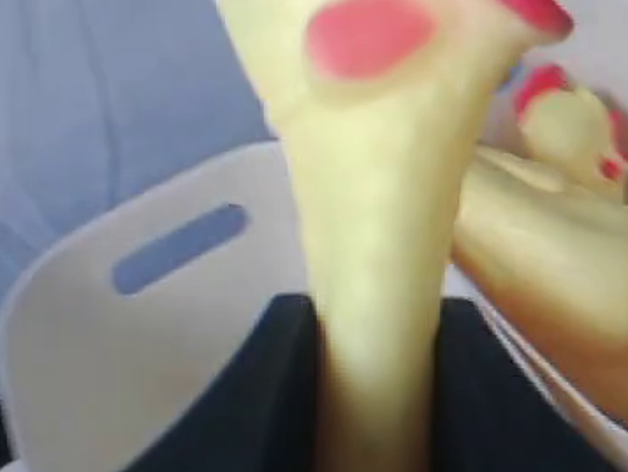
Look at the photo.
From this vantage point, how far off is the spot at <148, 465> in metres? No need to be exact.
0.08
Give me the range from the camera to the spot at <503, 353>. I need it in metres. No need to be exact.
0.10
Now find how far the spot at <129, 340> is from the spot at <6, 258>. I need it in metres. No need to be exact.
0.23
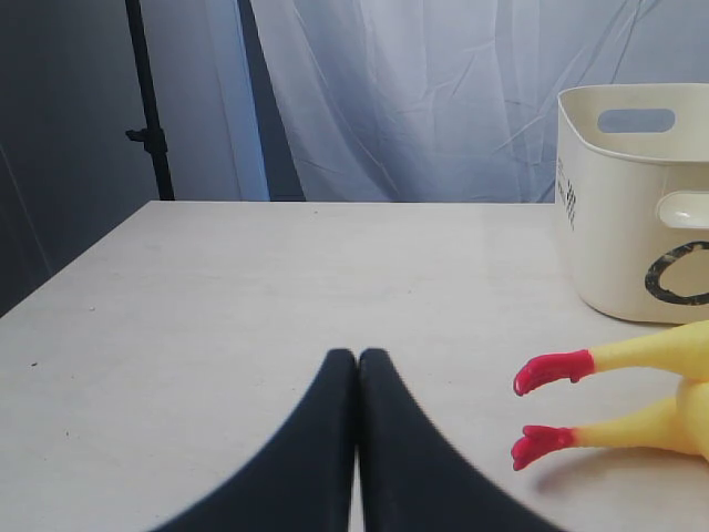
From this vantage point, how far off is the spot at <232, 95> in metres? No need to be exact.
1.09
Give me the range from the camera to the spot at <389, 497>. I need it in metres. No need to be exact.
0.07
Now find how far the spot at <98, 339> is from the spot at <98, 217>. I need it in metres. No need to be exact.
0.92
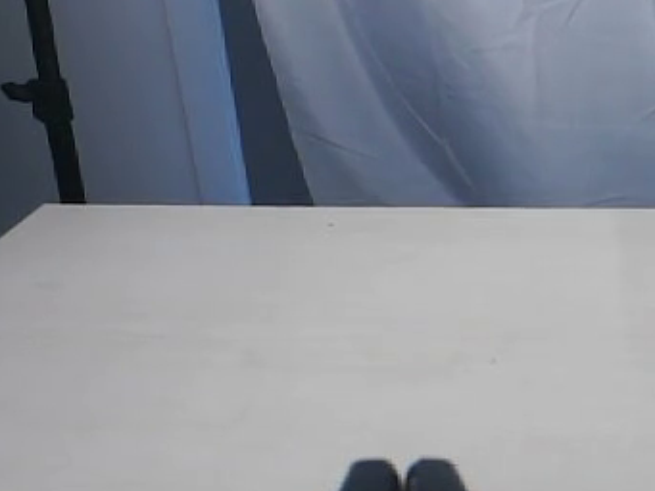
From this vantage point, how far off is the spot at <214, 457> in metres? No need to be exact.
0.46
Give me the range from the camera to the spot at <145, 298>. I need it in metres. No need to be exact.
0.62
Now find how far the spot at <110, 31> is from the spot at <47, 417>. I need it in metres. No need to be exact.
0.73
